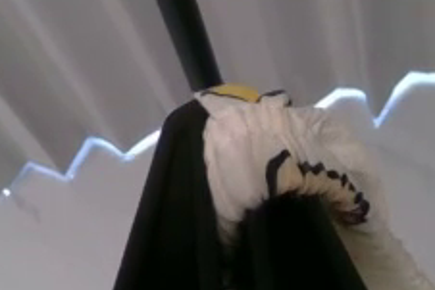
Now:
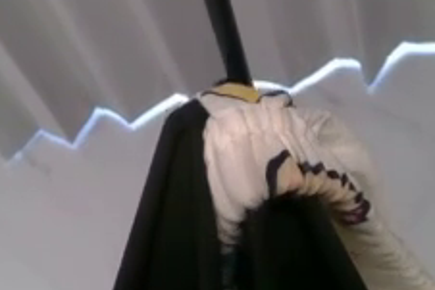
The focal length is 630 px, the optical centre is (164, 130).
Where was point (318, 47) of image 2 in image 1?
[321, 75]
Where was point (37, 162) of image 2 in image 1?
[25, 202]
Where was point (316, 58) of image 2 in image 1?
[319, 88]
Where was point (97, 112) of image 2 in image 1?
[89, 142]
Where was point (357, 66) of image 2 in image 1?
[361, 97]
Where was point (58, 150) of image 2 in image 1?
[49, 184]
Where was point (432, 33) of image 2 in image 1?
out of view
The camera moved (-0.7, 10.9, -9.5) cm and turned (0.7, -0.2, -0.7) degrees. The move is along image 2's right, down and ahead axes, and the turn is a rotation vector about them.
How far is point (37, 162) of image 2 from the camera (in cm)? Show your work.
Same point in image 1: (25, 202)
Lens distortion: small
Without the rotation = (25, 202) rotated by (-0.7, 0.2, 0.7) degrees = (26, 208)
Shift in y = 208 - 162 = 46 px
Pixels from centre = 208 - 130 = 78 px
Depth = (focal length · move down - pixels from centre · move ahead) / shift = (630 · 10.9 - 78 · (-9.5)) / 46 = (6867 - (-741)) / 46 = 7608 / 46 = 165.4 cm
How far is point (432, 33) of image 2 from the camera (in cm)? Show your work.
Same point in image 1: out of view, so can't triangulate
Depth by eye ≈ 138.9 cm
